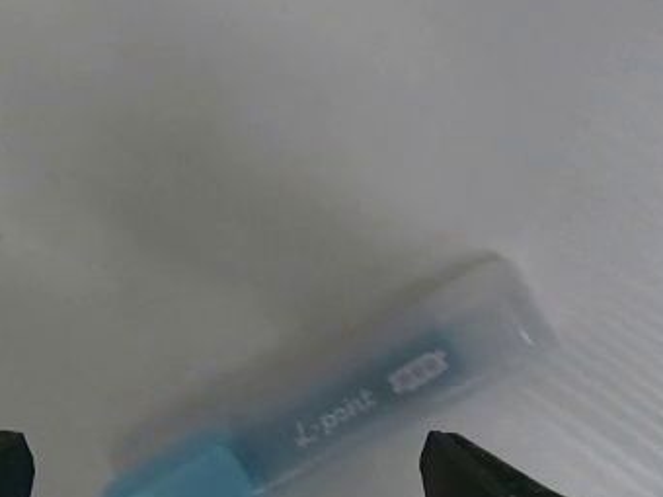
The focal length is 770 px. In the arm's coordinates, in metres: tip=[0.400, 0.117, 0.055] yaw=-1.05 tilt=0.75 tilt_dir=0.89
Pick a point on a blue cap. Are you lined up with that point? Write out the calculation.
Blue cap: at (190, 490)
Where the gripper would land if lowered vertically: (280, 402)
Gap right in the image ≈ -0.021 m
Gap up in the image ≈ -0.022 m
Image right, in the arm's axes = (cos(yaw), sin(yaw)) = (cos(-1.05), sin(-1.05)) = (0.498, -0.867)
Image up, in the arm's axes = (-sin(yaw), cos(yaw)) = (0.867, 0.498)
Move = gap right × image right + gap up × image up = -0.021 × (0.498, -0.867) + (-0.022) × (0.867, 0.498) = (-0.030, 0.007) m
Target = tip + move = (0.400, 0.117) + (-0.030, 0.007) = (0.370, 0.124) m
Length of the move = √((-0.030)² + 0.007²) = 0.031 m
Lined up (within 0.02 m)? 0.031 ≥ 0.02, so no
